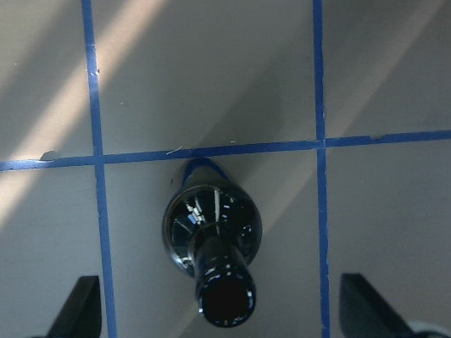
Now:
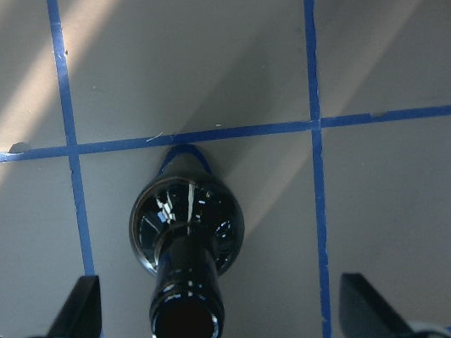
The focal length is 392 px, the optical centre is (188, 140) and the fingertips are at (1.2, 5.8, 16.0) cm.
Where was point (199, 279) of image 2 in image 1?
[234, 263]
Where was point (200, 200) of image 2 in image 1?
[225, 205]
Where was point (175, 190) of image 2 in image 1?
[202, 196]
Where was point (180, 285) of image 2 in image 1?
[219, 267]
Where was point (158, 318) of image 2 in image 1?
[203, 295]
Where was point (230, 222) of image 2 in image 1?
[250, 226]
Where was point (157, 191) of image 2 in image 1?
[186, 197]
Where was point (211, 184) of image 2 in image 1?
[234, 191]
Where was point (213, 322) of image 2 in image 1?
[248, 296]
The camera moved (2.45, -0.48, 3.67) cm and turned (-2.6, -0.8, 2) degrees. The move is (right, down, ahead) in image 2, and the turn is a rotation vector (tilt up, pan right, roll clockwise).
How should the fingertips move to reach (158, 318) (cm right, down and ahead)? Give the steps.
Match in image 1: (203, 295)
Lens distortion: small
Corrected for the turn = (203, 295) rotated by (2.6, 0.8, -2) degrees = (213, 274)
Shift in x = 213 - 158 = 55 px
Pixels from centre = 213 - 188 = 25 px
Depth = (focal length * move right - pixels from centre * move ahead) / shift = (392 * 2.45 - 25 * 3.67) / 55 = (960.4 - 91.75) / 55 = 868.65 / 55 = 15.8 cm
Right of the camera = (x - centre x) * depth / focal length = (158 - 188) * 15.8 / 392 = -1.2 cm
Down from the camera = (y - centre y) * depth / focal length = (318 - 140) * 15.8 / 392 = 7.2 cm
Offset = (right, down, depth) - fingertips = (-1.2, 7.2, 15.8) - (1.2, 5.8, 16.0) = (-2.4, 1.4, -0.2) cm
Between the fingers? maybe
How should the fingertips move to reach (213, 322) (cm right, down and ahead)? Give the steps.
Match in image 1: (248, 296)
Lens distortion: small
Corrected for the turn = (248, 296) rotated by (2.6, 0.8, -2) degrees = (258, 274)
Shift in y = 274 - 322 = -48 px
Pixels from centre = 274 - 140 = 134 px
Depth = (focal length * move down - pixels from centre * move ahead) / shift = (392 * (-0.48) - 134 * 3.67) / (-48) = (-188.16 - 491.78) / (-48) = -679.94 / (-48) = 14.2 cm
Right of the camera = (x - centre x) * depth / focal length = (213 - 188) * 14.2 / 392 = 0.9 cm
Down from the camera = (y - centre y) * depth / focal length = (322 - 140) * 14.2 / 392 = 6.6 cm
Offset = (right, down, depth) - fingertips = (0.9, 6.6, 14.2) - (1.2, 5.8, 16.0) = (-0.3, 0.8, -1.8) cm
Between the fingers? yes
